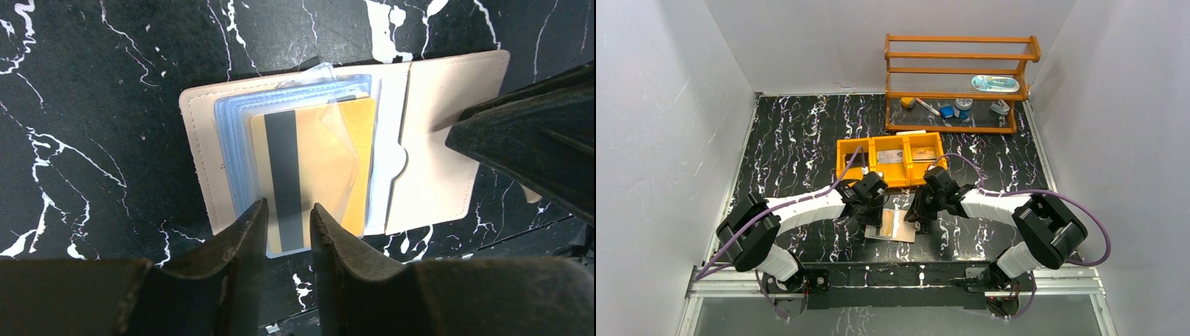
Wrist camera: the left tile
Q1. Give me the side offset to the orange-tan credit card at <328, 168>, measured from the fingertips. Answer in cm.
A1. right: 2cm

